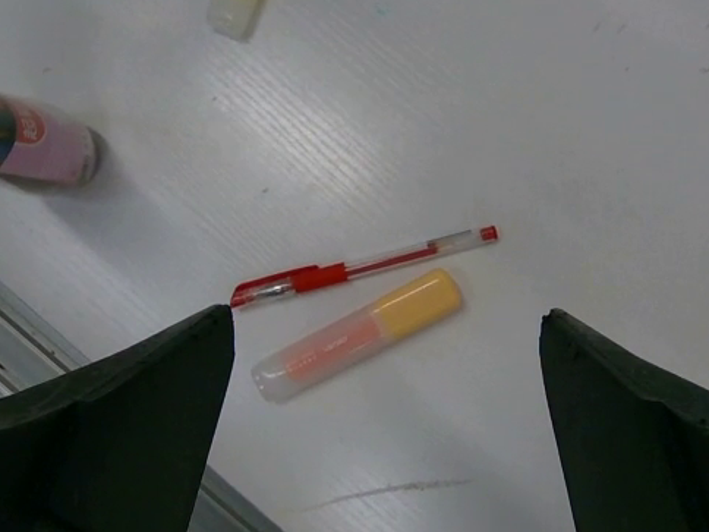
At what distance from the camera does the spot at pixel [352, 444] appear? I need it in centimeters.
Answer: 31.8 centimeters
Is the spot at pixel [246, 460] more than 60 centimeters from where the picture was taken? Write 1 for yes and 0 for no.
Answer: 0
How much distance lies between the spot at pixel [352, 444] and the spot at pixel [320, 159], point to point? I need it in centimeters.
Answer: 15.8 centimeters
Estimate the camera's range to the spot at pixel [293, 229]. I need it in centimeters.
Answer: 32.2 centimeters
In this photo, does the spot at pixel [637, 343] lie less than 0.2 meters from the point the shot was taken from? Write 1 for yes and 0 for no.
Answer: 0
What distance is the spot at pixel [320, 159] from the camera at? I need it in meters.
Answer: 0.321 meters
